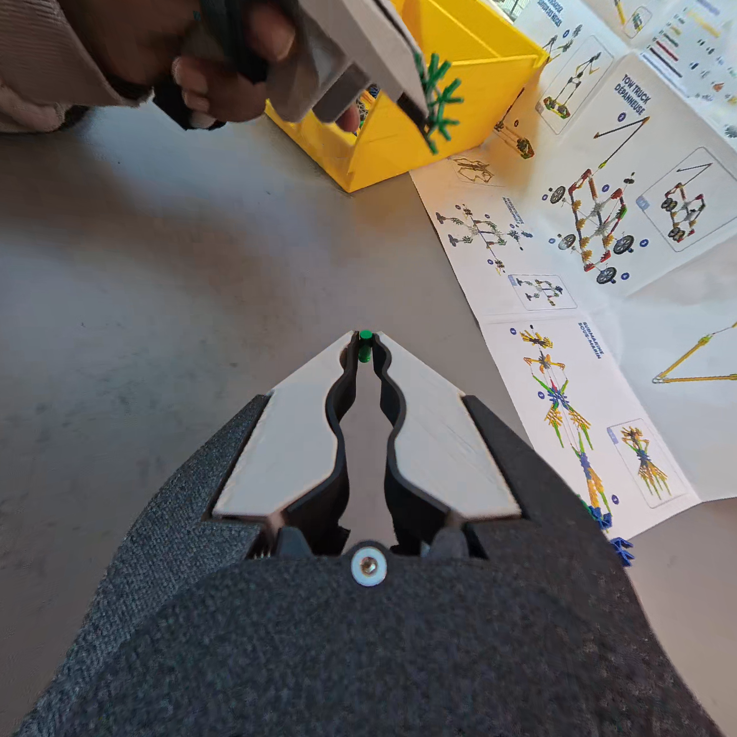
Question: Estimate, in the real 3D scene, the distance from the spot at pixel (79, 629) to the spot at pixel (35, 200). Answer in m.
Answer: 0.243 meters

Question: Determine whether the spot at pixel (35, 200) is located at a distance greater than 0.1 meters from the camera.
Answer: Yes

Question: Find the distance between the spot at pixel (329, 615) and the camera. Answer in m.
Answer: 0.046 meters

